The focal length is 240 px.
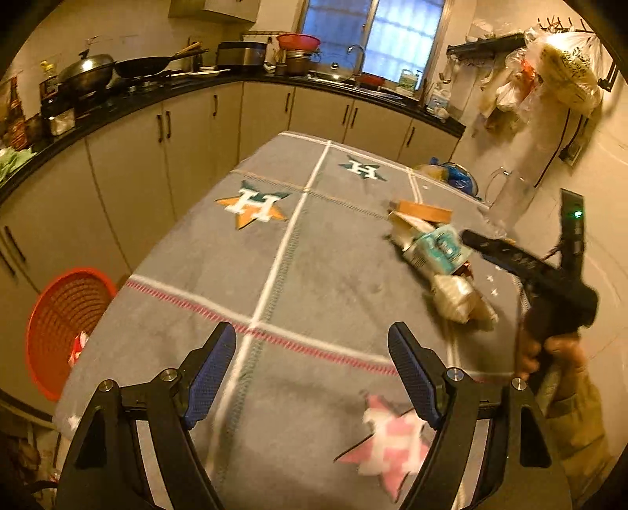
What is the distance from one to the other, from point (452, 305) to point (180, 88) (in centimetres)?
119.8

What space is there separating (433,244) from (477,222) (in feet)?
1.026

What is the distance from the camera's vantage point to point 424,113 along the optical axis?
4.037 feet

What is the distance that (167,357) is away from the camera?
159 millimetres

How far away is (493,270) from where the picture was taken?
34.5 cm

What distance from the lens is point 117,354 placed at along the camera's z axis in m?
0.145

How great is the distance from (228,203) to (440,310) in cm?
29.7

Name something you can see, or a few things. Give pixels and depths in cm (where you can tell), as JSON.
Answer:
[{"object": "crumpled pale bag", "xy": [459, 298], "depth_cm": 21.8}, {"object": "teal-and-white carton", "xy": [440, 247], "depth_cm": 26.0}, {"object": "red plastic basket", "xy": [63, 314]}, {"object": "grey star-print tablecloth", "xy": [330, 267], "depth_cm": 26.8}, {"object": "clear jug", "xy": [506, 196]}, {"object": "brown cardboard box", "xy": [426, 212], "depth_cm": 34.2}]

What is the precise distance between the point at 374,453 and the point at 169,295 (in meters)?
0.226

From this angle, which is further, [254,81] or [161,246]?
[254,81]

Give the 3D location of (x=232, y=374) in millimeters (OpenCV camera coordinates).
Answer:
(-62, 89, 167)

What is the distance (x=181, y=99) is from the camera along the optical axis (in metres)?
0.777

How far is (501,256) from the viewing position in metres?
0.174

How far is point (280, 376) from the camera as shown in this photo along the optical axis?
175 mm

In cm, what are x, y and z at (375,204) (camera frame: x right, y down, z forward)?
(10.5, -9.2, 38.4)

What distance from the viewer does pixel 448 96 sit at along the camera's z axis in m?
1.275

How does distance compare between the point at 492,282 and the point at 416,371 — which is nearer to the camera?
the point at 416,371

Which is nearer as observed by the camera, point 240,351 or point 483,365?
point 240,351
